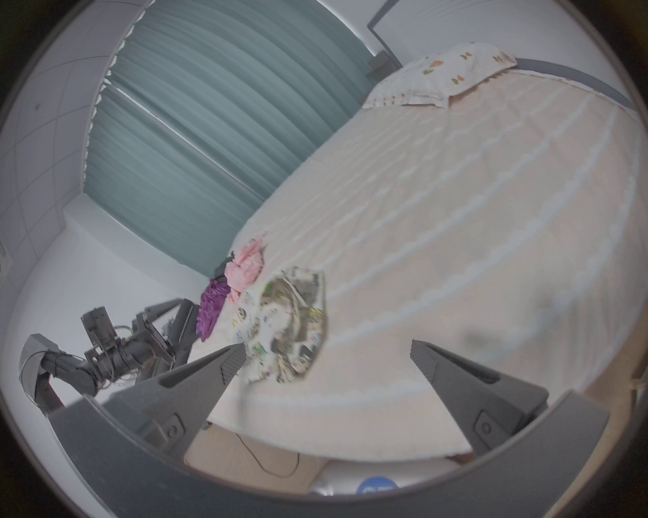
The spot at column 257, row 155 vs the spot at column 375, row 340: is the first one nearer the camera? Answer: no
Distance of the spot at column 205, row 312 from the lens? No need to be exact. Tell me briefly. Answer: Close to 70 centimetres.
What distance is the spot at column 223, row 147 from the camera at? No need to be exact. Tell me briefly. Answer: 128 centimetres from the camera.
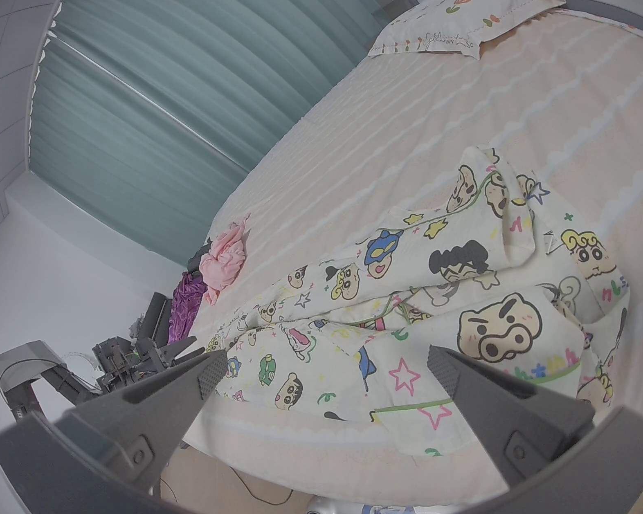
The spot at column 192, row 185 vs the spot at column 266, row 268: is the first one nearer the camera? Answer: no
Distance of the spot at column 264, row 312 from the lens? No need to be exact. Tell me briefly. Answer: Close to 32 centimetres.
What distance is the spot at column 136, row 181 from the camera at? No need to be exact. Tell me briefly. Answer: 152 centimetres from the camera.
